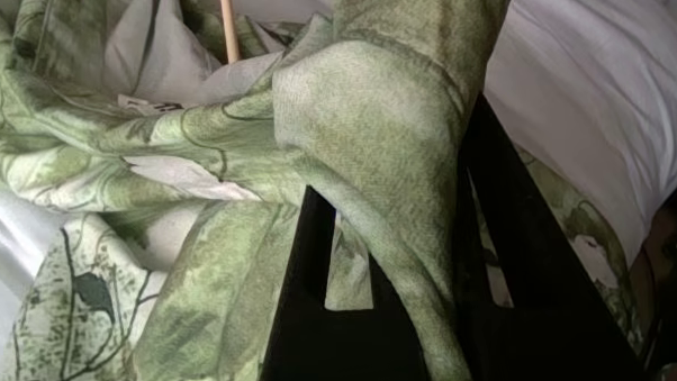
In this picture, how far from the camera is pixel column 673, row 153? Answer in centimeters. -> About 62 cm
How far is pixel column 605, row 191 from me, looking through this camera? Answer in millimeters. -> About 534 mm
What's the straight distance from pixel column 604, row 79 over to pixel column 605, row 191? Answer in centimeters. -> About 10 cm
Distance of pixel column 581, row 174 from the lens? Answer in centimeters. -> About 52 cm
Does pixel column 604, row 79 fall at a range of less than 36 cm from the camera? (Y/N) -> N
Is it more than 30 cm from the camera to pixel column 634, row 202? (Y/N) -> Y
